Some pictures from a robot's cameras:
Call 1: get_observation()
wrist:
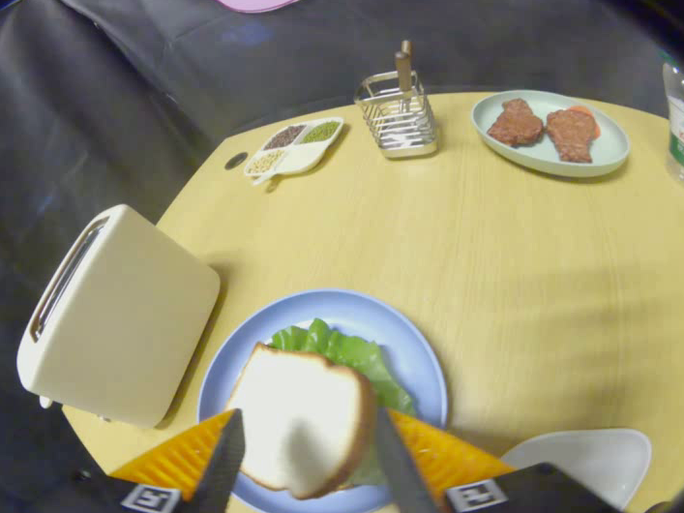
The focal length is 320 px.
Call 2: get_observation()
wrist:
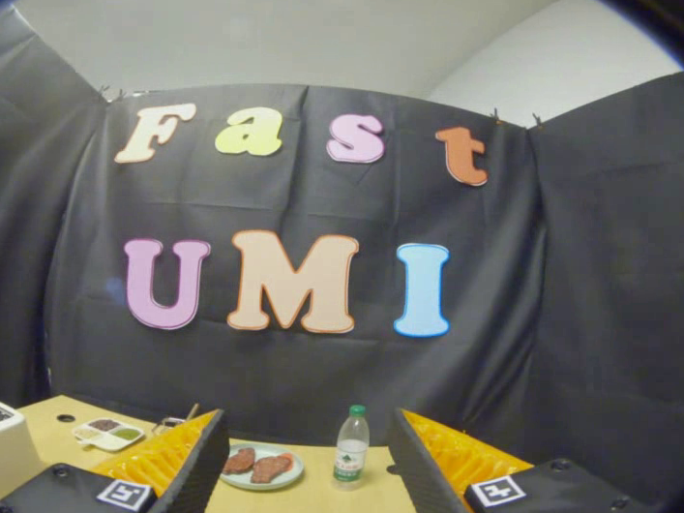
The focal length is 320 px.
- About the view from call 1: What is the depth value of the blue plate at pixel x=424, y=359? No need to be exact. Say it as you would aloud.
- eight inches
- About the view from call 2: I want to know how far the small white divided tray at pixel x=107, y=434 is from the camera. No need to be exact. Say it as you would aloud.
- nineteen inches
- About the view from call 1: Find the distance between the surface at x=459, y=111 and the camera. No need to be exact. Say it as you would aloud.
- sixteen inches
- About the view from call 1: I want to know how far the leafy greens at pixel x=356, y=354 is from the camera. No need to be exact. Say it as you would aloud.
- nine inches
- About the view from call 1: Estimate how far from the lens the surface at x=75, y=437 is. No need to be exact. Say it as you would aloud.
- seventeen inches
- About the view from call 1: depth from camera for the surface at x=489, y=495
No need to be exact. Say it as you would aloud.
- two inches
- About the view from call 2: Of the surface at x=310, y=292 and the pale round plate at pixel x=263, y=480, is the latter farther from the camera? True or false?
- false
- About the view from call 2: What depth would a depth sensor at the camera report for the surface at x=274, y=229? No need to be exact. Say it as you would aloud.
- thirty-five inches
